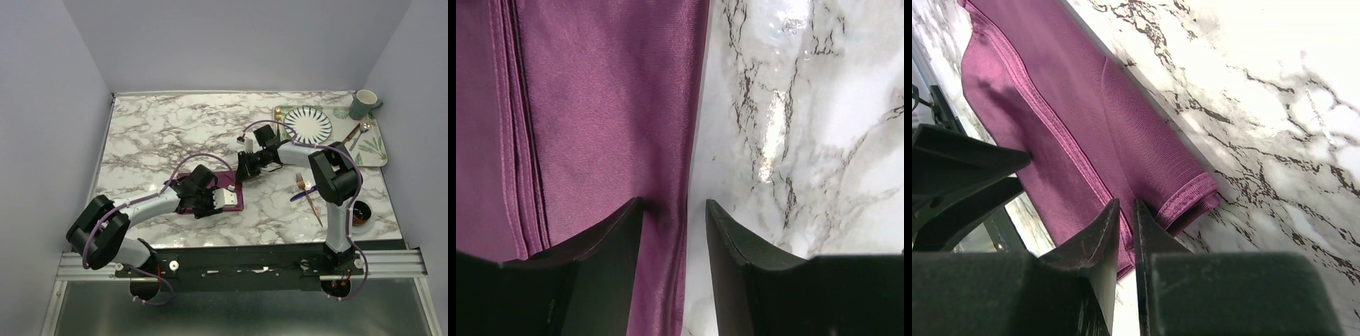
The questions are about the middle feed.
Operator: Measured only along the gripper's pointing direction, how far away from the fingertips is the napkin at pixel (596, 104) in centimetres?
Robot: Roughly 3.4cm
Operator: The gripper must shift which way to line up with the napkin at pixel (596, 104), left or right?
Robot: Left
